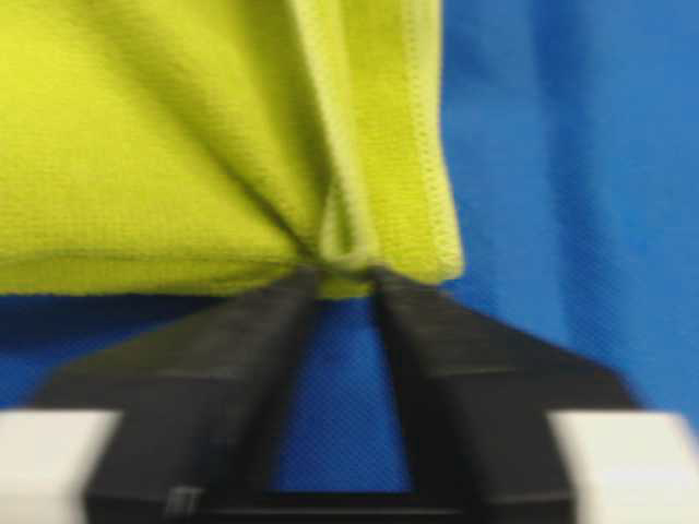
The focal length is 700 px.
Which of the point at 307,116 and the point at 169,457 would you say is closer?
the point at 169,457

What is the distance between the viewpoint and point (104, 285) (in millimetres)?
164

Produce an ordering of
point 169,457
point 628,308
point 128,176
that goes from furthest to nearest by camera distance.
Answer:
point 628,308, point 128,176, point 169,457

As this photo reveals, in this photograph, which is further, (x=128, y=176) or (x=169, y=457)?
(x=128, y=176)

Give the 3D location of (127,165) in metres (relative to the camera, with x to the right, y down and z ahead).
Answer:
(-0.045, -0.020, 0.150)

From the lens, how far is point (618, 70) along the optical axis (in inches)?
8.06

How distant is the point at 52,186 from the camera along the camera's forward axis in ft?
0.467

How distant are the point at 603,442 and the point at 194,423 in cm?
4.9

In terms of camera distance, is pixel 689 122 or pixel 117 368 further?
pixel 689 122

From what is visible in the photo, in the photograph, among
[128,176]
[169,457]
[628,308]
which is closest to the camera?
[169,457]

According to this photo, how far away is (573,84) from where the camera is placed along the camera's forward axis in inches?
7.99

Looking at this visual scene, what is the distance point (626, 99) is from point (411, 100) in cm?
7.3

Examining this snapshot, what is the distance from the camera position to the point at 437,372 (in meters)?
0.097

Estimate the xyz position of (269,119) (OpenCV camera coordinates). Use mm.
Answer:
(-16, -32, 162)

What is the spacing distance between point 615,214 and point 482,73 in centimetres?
5.5

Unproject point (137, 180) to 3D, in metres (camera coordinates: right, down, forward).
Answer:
(-0.043, -0.017, 0.149)

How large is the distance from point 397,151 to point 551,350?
82 millimetres

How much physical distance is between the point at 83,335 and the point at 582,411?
13.4 centimetres

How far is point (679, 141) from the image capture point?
0.656ft

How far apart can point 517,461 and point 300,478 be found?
0.319 feet

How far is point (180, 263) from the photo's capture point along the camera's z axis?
0.161 meters

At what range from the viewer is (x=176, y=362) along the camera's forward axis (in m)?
0.098

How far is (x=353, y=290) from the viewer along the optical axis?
17.3 cm
